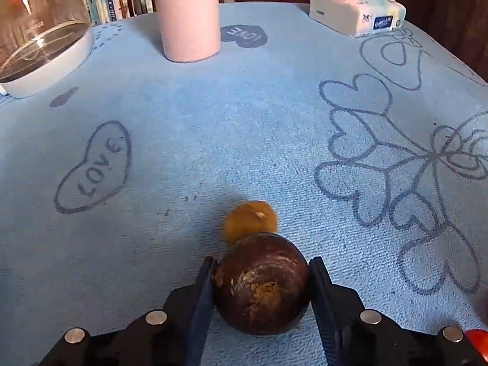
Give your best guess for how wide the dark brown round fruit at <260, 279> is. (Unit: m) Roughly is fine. ~0.04 metres
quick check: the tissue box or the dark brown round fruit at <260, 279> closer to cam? The dark brown round fruit
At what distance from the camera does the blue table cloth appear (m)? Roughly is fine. ~0.18 metres
